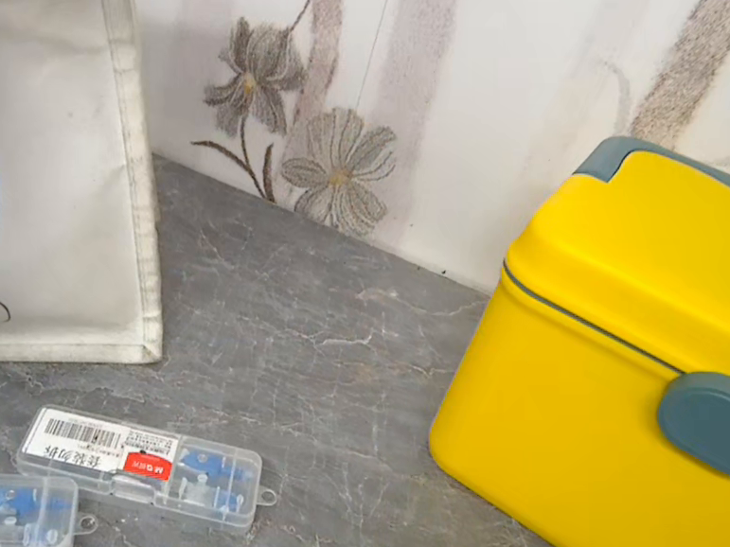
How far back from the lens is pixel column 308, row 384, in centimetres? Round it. 41 centimetres
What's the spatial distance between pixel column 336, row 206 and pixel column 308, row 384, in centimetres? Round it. 21 centimetres
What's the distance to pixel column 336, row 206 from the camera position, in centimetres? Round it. 59 centimetres
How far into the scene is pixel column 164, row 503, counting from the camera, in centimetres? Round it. 30 centimetres
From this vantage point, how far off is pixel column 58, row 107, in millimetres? 281 millimetres
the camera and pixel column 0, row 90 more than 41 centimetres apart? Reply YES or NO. NO
